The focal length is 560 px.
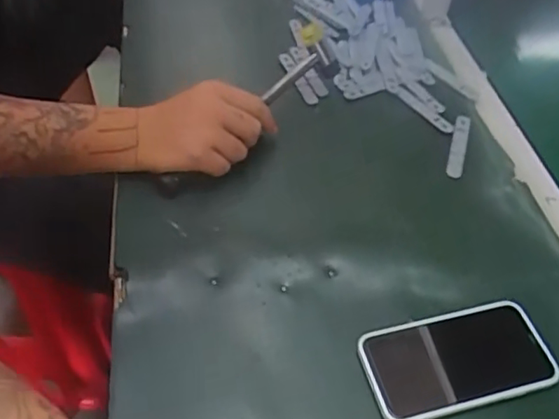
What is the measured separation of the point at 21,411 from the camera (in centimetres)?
29.7

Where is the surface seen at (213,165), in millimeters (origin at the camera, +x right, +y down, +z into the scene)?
(-62, -42, 529)

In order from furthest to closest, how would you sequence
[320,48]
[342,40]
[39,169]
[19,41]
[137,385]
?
[19,41] → [342,40] → [320,48] → [39,169] → [137,385]

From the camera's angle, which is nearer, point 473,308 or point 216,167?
point 473,308

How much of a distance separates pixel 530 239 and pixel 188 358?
327 millimetres

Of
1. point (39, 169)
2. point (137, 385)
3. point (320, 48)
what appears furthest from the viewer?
point (320, 48)

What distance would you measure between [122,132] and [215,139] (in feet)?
0.290

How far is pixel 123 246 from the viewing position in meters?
0.495

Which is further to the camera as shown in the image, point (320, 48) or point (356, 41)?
point (356, 41)

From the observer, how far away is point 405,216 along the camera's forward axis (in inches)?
21.03

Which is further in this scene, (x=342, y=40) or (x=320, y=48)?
(x=342, y=40)

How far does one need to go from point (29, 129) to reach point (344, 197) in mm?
296

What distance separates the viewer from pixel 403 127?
2.011 ft

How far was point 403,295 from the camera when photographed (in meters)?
0.470

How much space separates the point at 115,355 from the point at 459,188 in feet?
1.177

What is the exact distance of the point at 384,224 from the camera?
1.730 feet

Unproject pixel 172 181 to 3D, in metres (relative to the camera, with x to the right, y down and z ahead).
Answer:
(-0.100, -0.026, 0.524)

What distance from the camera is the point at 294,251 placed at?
50.0 cm

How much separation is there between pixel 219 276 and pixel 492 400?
23.8cm

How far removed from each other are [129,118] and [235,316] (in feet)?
0.683

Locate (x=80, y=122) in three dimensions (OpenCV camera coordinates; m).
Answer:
(-0.179, -0.078, 0.505)

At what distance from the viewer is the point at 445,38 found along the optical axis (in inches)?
28.12

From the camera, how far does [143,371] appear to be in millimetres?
408
